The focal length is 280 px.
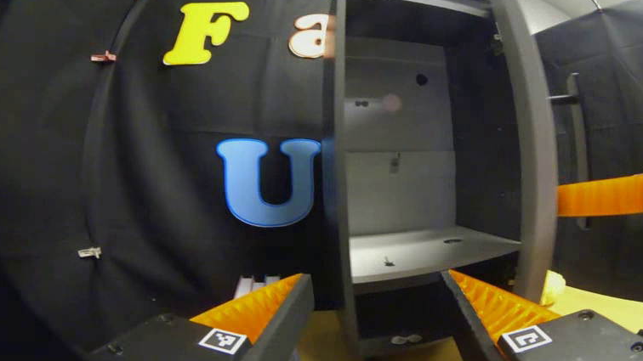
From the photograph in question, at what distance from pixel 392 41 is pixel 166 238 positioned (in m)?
1.000

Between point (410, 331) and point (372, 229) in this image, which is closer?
point (410, 331)

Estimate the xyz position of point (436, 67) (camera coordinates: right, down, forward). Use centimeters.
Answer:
(33.7, -38.3, 69.2)

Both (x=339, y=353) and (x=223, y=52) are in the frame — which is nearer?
(x=339, y=353)

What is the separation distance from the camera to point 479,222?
0.601 m

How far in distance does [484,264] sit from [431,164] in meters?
0.343

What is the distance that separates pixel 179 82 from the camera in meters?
0.777

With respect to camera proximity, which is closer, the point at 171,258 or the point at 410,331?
the point at 410,331

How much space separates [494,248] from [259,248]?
2.141ft

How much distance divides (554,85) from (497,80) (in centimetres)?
88.2

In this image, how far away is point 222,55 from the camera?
798mm

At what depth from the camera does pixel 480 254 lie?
0.436 metres

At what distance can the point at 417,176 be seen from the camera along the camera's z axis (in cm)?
70.6

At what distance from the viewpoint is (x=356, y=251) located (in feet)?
1.857

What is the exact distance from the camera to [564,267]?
0.841 metres

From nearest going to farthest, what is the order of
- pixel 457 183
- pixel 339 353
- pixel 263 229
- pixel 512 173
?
1. pixel 512 173
2. pixel 339 353
3. pixel 457 183
4. pixel 263 229

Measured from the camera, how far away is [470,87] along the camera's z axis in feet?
1.910

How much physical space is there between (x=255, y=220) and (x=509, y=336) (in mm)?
803

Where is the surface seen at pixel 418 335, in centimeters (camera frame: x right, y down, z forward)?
(17.9, 37.9, 45.9)

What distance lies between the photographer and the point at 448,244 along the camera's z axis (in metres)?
0.538

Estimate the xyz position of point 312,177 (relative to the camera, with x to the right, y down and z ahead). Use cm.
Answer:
(-2.8, -0.8, 83.8)

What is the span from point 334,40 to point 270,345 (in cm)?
43.7

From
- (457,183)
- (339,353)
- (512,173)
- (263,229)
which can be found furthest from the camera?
(263,229)
